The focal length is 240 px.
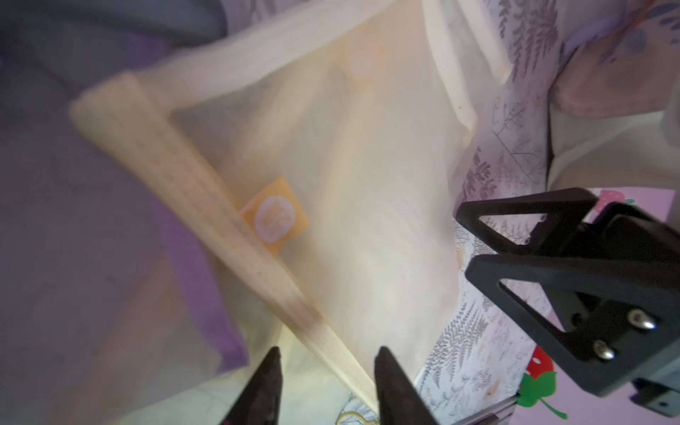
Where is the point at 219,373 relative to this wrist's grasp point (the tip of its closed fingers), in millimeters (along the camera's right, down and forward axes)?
(-48, 11, 6)

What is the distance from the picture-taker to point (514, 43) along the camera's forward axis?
0.182 m

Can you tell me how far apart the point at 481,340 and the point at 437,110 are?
0.940 feet

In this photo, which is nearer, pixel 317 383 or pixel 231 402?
pixel 231 402

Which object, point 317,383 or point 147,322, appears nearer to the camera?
point 147,322

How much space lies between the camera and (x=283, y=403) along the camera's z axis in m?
0.129

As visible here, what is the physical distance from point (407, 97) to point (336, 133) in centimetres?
4.8

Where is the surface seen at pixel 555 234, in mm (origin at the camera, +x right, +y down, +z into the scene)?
(136, 8, 145)

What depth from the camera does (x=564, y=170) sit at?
294 millimetres

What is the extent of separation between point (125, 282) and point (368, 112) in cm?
10.7

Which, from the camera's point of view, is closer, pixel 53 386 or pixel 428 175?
pixel 53 386

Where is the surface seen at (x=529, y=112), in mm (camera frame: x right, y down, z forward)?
(188, -96, 225)

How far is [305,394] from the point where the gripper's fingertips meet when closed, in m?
0.063

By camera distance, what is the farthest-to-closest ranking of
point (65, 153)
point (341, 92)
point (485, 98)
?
1. point (485, 98)
2. point (341, 92)
3. point (65, 153)

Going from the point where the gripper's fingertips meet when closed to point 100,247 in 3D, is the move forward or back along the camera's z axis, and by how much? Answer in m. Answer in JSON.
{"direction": "back", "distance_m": 0.023}

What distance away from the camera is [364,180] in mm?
112

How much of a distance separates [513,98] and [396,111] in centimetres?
15.7

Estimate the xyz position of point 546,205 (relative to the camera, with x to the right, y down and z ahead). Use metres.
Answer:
(0.135, -0.009, 0.149)

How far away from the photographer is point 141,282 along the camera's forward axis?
0.262 feet

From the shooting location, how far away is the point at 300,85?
8.4 centimetres

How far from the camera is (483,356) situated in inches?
12.60

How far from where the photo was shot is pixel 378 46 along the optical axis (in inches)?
3.88

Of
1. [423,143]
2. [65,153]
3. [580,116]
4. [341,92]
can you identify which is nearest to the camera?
[65,153]

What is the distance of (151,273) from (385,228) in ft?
0.337

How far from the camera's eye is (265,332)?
0.359 ft

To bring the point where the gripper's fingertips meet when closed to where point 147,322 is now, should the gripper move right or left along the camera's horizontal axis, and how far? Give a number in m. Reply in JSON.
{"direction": "left", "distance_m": 0.065}

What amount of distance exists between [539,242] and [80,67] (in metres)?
0.216
